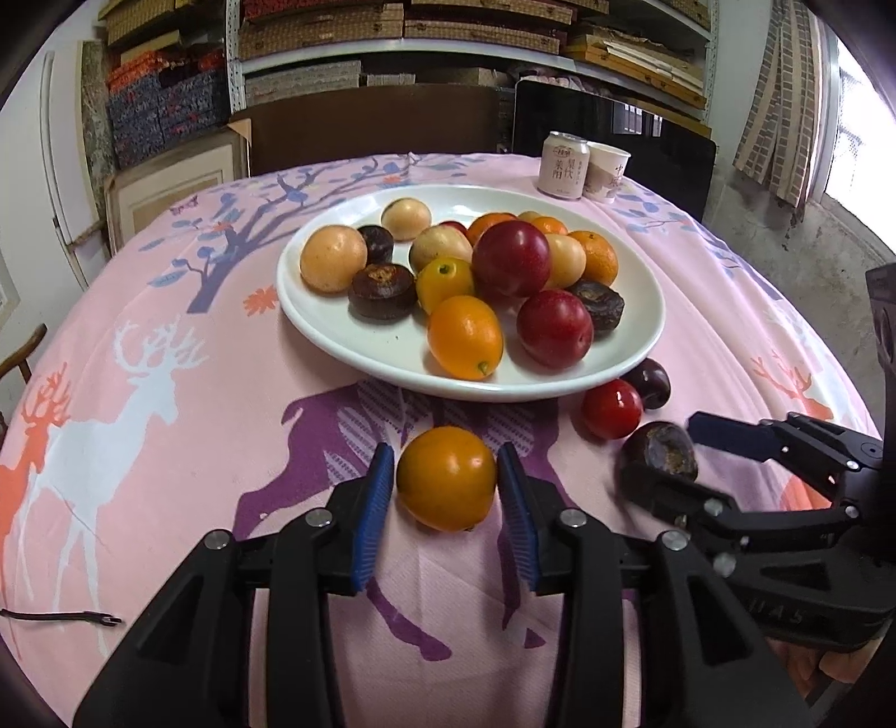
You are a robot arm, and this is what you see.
1. check: width of the orange fruit < 2 cm? (Y/N)
N
2. Not the pixel distance, the real one: how far is the tablecloth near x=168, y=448 from the orange fruit near x=447, y=477? Answer in a sentence.
The 3D distance between the tablecloth and the orange fruit comes to 14.8 cm.
